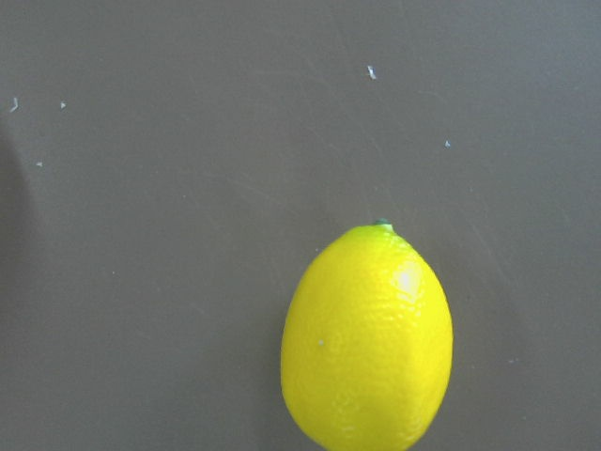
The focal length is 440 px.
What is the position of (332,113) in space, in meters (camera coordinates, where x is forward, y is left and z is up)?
(0.216, -0.016, 0.057)

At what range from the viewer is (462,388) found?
8.16 inches

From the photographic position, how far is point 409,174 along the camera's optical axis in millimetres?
213

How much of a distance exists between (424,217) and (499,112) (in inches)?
2.46

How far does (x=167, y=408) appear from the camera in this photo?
21.5 centimetres

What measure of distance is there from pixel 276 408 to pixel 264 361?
0.023 meters

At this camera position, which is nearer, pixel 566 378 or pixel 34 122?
pixel 566 378

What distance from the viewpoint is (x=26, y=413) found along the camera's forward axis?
0.218m

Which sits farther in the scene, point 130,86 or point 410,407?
point 130,86

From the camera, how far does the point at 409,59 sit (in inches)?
8.46

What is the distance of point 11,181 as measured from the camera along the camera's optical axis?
0.737 feet

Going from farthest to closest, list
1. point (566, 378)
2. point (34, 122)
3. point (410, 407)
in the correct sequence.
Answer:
point (34, 122)
point (566, 378)
point (410, 407)

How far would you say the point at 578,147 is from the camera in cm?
20.8

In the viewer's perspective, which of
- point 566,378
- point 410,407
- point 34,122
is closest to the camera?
point 410,407

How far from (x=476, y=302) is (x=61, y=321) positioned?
205 millimetres

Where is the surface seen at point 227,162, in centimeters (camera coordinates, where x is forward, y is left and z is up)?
(21.8, 3.7, 3.3)

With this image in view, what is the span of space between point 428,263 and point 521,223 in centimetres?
4.8

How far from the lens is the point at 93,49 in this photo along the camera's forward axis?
0.225 meters

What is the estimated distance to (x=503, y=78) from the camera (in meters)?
0.212

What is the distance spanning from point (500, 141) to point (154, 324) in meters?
0.192

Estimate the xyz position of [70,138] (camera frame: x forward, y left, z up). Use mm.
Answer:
(224, 118, 46)

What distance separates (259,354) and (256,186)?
0.083 metres
